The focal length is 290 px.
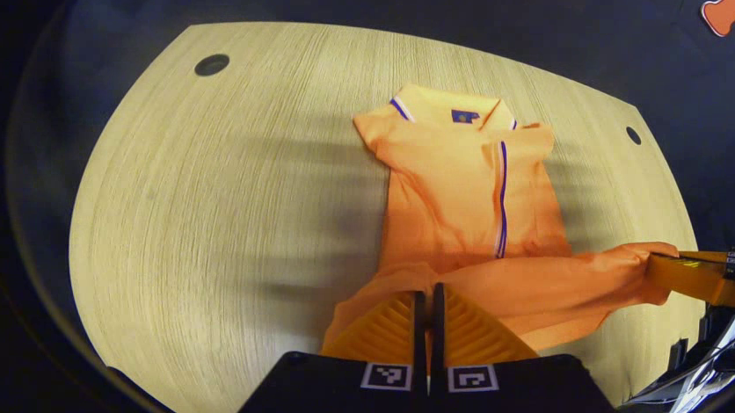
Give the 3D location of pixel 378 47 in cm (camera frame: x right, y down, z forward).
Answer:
(0.5, -29.3, 39.6)

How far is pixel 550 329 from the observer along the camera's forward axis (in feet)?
0.628

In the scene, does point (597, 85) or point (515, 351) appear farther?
point (597, 85)

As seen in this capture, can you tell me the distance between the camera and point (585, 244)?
0.279 m

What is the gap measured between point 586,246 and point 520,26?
436mm

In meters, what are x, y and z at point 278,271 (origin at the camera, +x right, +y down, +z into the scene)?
(-0.083, 0.067, 0.242)

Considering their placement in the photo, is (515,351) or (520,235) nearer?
(515,351)

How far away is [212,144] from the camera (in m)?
0.303

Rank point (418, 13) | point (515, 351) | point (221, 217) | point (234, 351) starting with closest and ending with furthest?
point (515, 351) → point (234, 351) → point (221, 217) → point (418, 13)

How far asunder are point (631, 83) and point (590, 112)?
0.696ft

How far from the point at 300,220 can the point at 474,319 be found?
0.194 meters

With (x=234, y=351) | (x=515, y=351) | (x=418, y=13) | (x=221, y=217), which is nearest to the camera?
(x=515, y=351)

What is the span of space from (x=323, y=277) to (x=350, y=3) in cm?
45.8

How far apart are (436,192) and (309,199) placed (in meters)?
0.127

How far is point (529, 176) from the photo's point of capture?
29.6cm

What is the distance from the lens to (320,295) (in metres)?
0.235

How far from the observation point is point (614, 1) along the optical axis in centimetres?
20.1

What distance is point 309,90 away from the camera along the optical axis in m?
0.347

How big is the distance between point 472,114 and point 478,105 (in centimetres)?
2.6

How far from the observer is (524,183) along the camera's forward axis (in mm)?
290

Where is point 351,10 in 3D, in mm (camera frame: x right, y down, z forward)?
(-51, -368, 370)

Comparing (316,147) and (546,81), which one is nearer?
(316,147)

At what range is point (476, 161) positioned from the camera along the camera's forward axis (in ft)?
0.964
